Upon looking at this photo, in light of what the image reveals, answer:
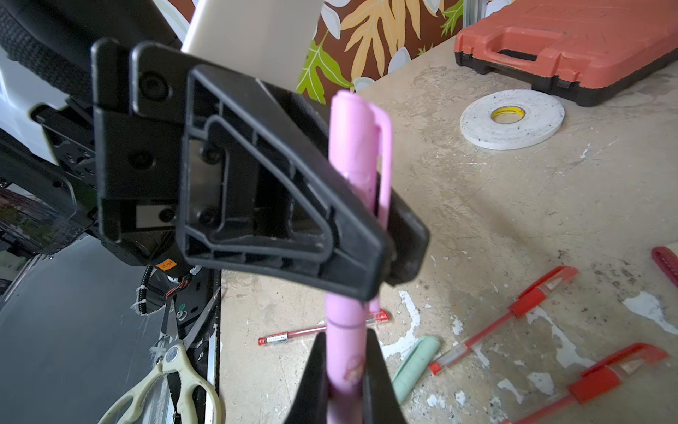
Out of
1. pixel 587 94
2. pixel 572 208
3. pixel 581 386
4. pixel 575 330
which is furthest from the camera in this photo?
pixel 587 94

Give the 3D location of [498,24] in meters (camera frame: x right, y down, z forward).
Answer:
(0.277, -0.301, 0.412)

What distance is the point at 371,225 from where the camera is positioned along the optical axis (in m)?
0.05

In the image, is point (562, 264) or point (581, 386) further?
point (562, 264)

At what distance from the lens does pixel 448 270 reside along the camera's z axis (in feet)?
0.81

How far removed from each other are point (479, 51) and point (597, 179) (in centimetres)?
27.7

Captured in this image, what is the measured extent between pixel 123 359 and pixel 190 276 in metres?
0.12

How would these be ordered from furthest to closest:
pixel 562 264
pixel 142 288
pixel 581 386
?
pixel 142 288 > pixel 562 264 > pixel 581 386

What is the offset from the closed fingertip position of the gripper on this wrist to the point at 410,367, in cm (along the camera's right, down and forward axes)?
(6.2, 7.3, 10.6)

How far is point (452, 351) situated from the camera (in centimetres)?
20.2

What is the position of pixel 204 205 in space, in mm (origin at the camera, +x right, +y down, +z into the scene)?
(-48, -1, 86)

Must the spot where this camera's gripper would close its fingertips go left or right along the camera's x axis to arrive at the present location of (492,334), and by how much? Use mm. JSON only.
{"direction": "right", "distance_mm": 132}

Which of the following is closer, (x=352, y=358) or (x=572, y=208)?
(x=352, y=358)

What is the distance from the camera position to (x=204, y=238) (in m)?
0.08

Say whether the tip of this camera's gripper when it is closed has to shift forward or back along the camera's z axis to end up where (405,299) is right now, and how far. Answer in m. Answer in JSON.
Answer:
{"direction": "forward", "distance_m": 0.151}

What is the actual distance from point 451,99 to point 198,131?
456 millimetres

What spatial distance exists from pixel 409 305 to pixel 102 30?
0.28 meters

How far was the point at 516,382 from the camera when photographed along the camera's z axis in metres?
0.18

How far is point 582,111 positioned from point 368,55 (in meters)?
0.43

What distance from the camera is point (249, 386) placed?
0.25m

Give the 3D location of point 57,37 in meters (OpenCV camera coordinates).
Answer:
(-0.125, -0.072, 0.106)

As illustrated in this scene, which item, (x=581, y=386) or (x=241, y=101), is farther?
(x=581, y=386)

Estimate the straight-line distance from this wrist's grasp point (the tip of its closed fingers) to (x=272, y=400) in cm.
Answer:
19.5

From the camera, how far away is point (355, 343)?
0.07m

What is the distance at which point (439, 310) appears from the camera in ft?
0.75

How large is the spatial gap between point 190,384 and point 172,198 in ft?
0.87

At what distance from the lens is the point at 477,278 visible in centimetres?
23.3
